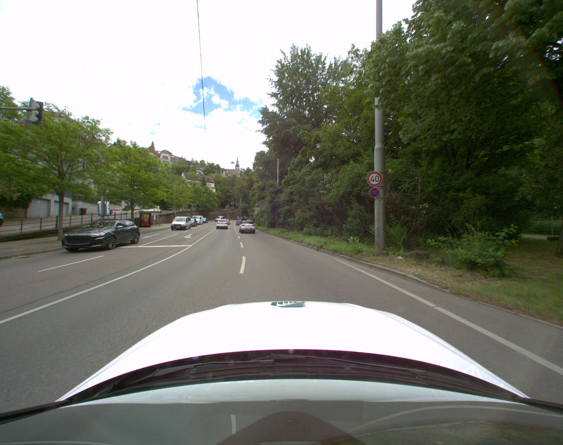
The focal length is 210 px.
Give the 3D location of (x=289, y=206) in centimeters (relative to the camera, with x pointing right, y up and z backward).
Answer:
(46, 146, -2152)

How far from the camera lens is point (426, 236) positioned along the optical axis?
10.1 m

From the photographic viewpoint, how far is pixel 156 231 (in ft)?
88.0

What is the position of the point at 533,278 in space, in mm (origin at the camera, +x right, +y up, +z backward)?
(5621, -1273, -4767)

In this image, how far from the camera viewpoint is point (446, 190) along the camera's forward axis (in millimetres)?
10540

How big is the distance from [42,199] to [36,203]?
3.33 ft

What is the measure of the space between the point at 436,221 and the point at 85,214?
150 ft

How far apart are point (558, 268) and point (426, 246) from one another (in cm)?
418

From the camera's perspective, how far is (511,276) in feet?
16.4

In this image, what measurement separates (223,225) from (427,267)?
104ft

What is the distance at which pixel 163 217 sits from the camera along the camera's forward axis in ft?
145

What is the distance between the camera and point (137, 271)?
6995 mm

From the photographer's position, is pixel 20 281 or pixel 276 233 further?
pixel 276 233

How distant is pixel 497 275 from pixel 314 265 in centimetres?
461

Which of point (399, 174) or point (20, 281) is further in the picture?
point (399, 174)

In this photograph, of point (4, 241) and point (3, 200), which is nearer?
point (4, 241)

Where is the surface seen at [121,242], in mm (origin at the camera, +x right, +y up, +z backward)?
(-10051, -1267, -12884)

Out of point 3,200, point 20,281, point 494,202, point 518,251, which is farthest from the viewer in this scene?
point 3,200

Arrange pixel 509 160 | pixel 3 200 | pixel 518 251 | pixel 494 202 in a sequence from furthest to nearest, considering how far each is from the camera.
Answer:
pixel 3 200 → pixel 509 160 → pixel 494 202 → pixel 518 251

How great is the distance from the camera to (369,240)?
33.0 ft

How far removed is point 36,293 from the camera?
495 centimetres

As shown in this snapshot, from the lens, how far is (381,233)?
9.59 meters

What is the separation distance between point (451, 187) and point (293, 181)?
1472cm
